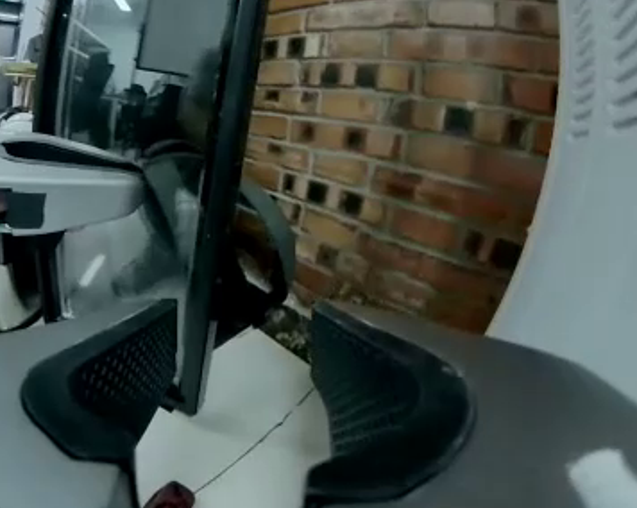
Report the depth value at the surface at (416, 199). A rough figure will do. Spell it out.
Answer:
four hundred sixty-five millimetres
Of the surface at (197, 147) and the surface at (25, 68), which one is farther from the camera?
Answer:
the surface at (25, 68)
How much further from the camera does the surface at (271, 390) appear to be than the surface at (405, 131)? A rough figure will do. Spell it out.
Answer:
one hundred twenty-seven millimetres
